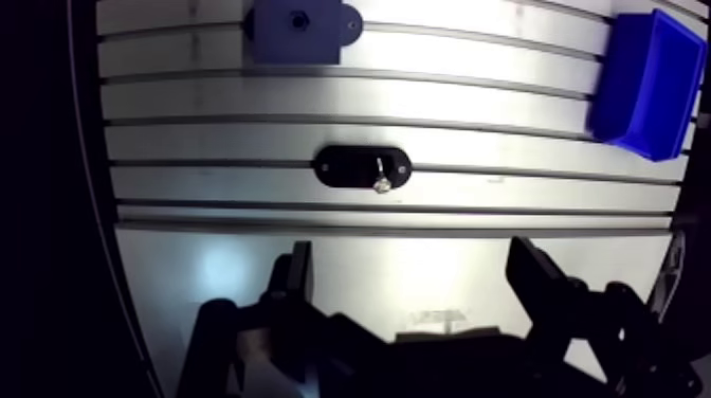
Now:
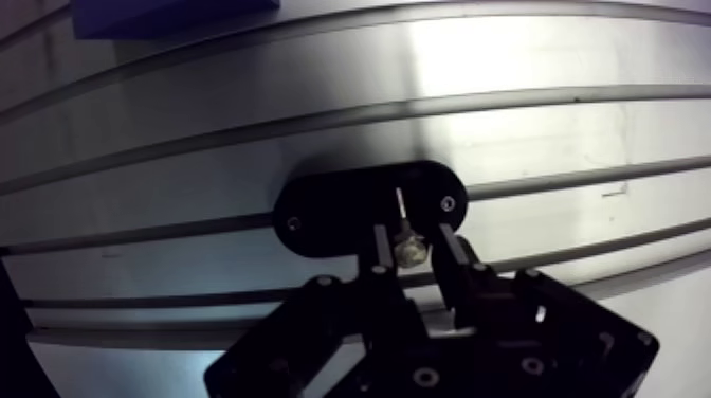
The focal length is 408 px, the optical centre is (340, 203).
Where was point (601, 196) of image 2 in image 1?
[487, 181]
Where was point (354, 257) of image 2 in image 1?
[352, 189]
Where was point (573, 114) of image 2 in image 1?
[475, 136]
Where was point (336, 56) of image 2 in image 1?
[361, 90]
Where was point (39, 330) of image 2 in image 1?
[124, 221]
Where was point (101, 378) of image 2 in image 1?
[169, 256]
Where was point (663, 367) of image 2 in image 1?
hidden
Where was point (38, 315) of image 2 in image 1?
[126, 210]
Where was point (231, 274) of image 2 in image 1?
[281, 191]
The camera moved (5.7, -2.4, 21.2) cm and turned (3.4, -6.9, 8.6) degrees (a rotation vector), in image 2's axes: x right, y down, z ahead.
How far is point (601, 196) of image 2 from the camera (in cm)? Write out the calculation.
Same point in image 1: (487, 181)
Lens distortion: too large to triangulate
Depth: about 21.3 cm
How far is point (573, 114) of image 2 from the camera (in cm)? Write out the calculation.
Same point in image 1: (475, 136)
Lens distortion: too large to triangulate
Depth: about 19.8 cm
